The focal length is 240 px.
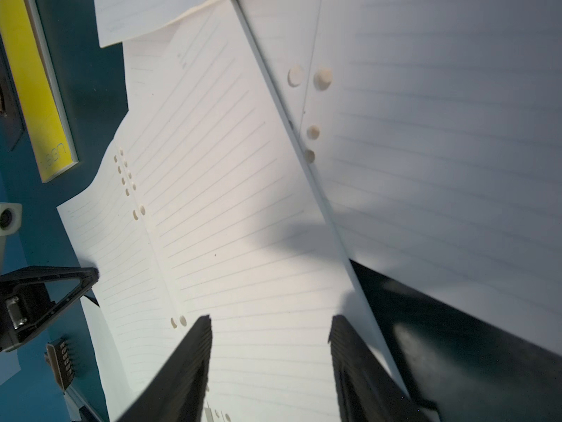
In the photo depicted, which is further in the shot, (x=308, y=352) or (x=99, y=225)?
(x=99, y=225)

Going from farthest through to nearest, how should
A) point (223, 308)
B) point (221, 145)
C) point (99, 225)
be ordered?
point (99, 225)
point (223, 308)
point (221, 145)

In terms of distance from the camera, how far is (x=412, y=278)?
93mm

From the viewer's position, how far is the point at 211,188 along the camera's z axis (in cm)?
13.7

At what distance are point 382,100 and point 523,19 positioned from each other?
36 mm

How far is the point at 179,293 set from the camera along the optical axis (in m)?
0.18

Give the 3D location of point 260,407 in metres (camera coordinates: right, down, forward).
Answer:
(-0.014, 0.119, 0.158)

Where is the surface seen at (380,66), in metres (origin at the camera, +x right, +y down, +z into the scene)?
(0.034, -0.046, 0.082)

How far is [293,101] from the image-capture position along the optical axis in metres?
0.10

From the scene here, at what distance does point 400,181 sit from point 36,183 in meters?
0.52

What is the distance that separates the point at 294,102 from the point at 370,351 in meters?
0.09

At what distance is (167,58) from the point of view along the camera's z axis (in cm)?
13.3

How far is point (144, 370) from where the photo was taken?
25.1cm

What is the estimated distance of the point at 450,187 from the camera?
3.18 inches

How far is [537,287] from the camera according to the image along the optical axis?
7.6cm

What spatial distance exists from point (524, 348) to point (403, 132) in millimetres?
75

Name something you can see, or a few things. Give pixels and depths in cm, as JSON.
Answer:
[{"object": "closed yellow notebook", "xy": [38, 91], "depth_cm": 25.5}, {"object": "lined page", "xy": [220, 219], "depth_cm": 13.8}]

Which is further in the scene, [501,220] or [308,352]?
[308,352]
